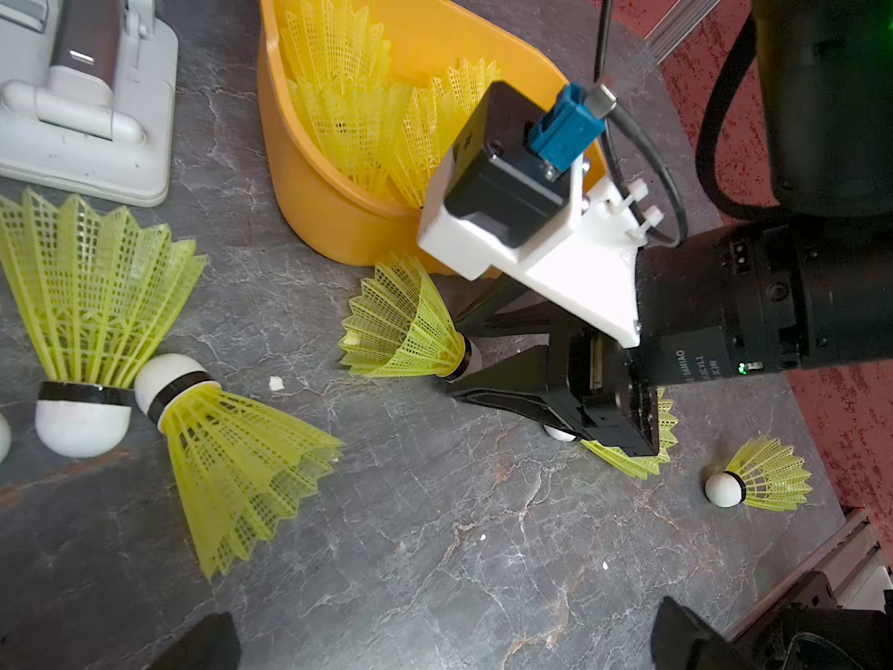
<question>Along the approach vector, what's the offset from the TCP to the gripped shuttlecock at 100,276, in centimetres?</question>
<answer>8.2</answer>
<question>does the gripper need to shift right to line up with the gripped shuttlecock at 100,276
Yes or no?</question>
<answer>no</answer>
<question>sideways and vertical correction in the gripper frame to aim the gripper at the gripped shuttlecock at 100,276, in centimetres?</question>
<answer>11.5 left; 5.3 up</answer>
